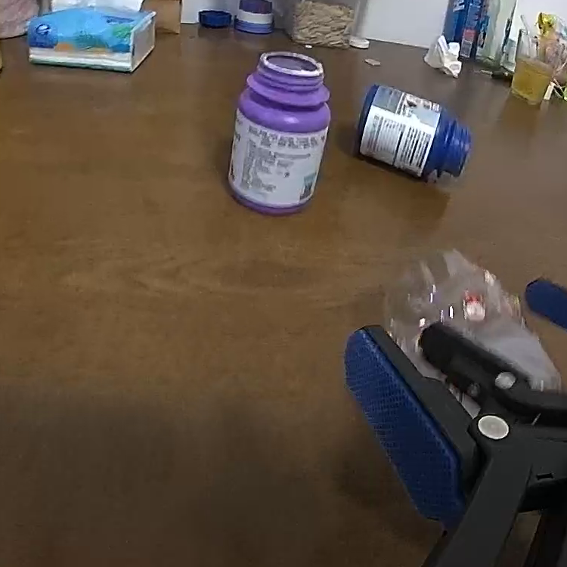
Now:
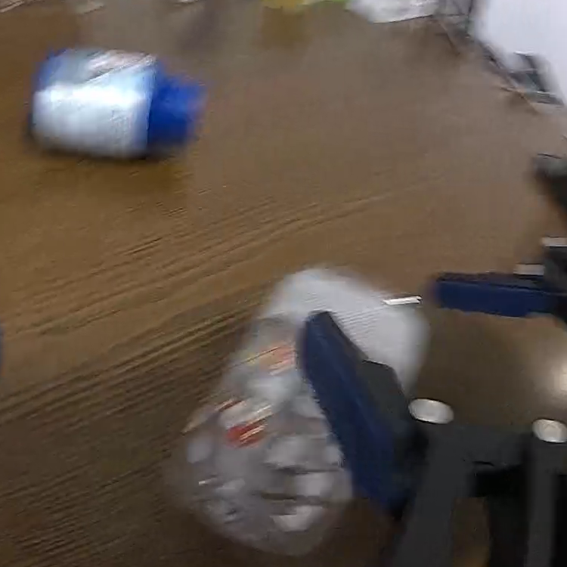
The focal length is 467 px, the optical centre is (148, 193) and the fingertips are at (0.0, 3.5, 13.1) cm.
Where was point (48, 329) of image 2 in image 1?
[357, 261]
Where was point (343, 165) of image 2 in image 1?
[557, 226]
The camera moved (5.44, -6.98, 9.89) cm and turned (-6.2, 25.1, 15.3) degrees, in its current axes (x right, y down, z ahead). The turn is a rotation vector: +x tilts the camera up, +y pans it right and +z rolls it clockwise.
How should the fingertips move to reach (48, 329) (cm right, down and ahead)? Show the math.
Match in image 1: (357, 261)
Lens distortion: noticeable, but triangulation still works here
With the camera's turn undone = (357, 261) rotated by (6.2, -25.1, -15.3) degrees = (144, 180)
Shift in y = 180 - 329 = -149 px
Pixels from centre = 180 - 193 = -13 px
Depth = (focal length * move down - pixels from centre * move ahead) / shift = (467 * (-6.98) - (-13) * 9.89) / (-149) = (-3259.66 - (-128.57)) / (-149) = -3131.09 / (-149) = 21.0 cm
Right of the camera ~ -4.7 cm
Down from the camera ~ 6.4 cm
From the fingertips = (right, down, depth) - fingertips = (-4.7, 6.4, 21.0) - (0.0, 3.5, 13.1) = (-4.7, 2.9, 7.9) cm
Between the fingers? no
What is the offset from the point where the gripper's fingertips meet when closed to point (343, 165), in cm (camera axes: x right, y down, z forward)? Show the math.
Match in image 1: (557, 226)
Lens distortion: too large to triangulate
Estimated depth ~ 32.8 cm
Right of the camera ~ 14.7 cm
Down from the camera ~ -2.1 cm
From the fingertips = (right, down, depth) - fingertips = (14.7, -2.1, 32.8) - (0.0, 3.5, 13.1) = (14.7, -5.6, 19.7) cm
Between the fingers? no
